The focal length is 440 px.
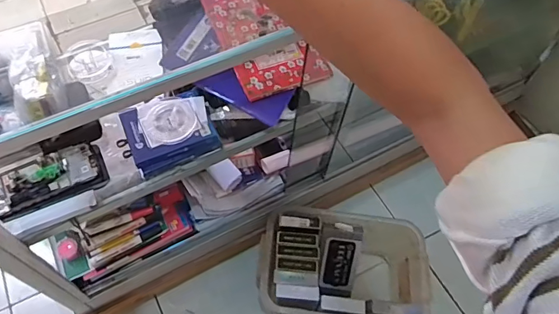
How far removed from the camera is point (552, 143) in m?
0.257

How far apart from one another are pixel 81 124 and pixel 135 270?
1.092 feet

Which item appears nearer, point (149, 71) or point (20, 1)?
point (149, 71)

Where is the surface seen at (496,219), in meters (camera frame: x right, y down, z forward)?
(0.116, 0.033, 0.246)

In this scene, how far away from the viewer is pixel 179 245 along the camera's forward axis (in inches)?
35.62

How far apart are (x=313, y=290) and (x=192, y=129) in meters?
0.400

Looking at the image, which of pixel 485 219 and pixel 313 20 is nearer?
pixel 485 219

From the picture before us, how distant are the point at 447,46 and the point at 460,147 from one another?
0.066 meters

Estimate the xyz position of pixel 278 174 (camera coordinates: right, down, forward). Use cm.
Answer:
(-0.2, 3.7, 92.7)

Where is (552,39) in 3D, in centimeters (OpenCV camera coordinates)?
(62.1, -26.9, 104.2)

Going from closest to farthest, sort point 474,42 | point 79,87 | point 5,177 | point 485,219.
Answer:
point 485,219, point 5,177, point 79,87, point 474,42

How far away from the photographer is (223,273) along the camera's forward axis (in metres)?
1.016

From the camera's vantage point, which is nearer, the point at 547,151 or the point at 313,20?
the point at 547,151

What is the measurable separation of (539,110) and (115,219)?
1126 mm

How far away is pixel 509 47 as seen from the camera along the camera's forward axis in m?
1.136

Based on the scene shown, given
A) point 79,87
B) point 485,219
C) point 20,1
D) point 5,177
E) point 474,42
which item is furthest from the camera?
point 20,1

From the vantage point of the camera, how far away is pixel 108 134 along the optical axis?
0.813m

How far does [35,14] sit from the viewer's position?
57.22 inches

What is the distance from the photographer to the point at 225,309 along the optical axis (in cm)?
98.9

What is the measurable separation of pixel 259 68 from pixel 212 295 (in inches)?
21.62

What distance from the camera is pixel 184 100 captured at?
0.706 metres

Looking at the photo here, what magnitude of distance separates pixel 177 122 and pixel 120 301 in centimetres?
43.9

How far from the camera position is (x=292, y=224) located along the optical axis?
2.996 ft
